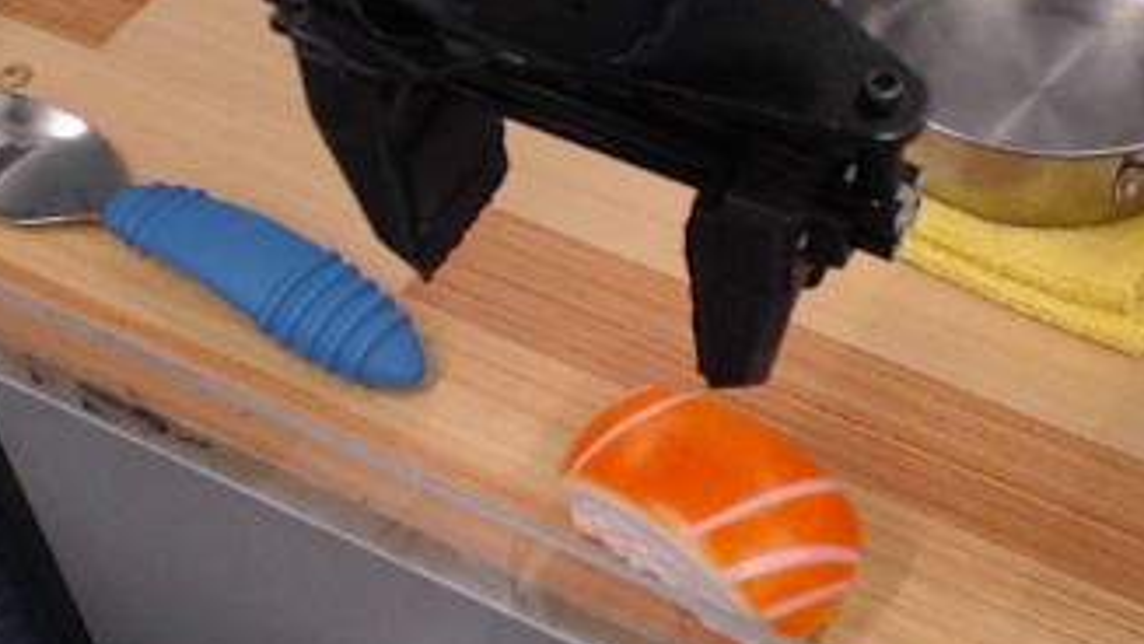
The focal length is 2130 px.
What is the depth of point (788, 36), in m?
0.28
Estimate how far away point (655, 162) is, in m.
0.30
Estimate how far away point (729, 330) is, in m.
0.30
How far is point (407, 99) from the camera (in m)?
0.31
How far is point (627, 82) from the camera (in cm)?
27.6
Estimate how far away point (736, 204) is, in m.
0.28
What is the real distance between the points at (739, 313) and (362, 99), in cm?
6.2
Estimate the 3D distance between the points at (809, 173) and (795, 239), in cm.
0.9
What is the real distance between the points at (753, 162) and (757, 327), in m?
0.03
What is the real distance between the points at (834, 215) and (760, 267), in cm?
1.2
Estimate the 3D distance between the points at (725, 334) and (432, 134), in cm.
5.6
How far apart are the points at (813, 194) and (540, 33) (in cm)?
4.2
